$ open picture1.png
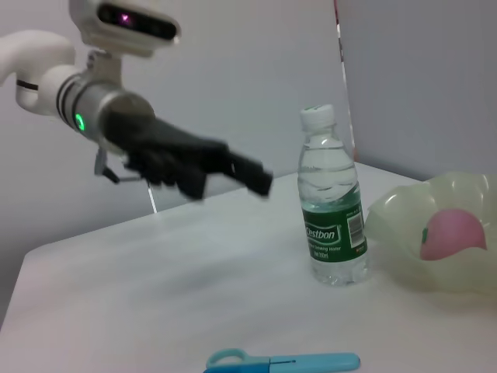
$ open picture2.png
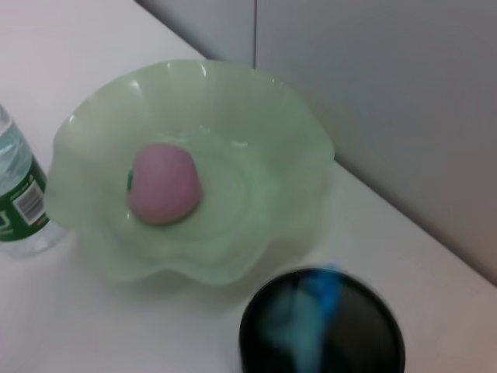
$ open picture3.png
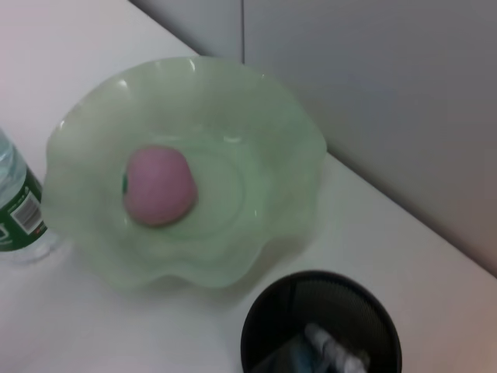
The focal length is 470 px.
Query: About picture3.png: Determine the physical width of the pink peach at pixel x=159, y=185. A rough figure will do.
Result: ~6 centimeters
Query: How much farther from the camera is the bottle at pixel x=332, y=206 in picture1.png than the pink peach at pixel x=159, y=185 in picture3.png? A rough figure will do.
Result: 9 centimeters
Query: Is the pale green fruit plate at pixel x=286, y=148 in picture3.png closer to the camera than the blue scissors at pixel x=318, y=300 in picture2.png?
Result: no
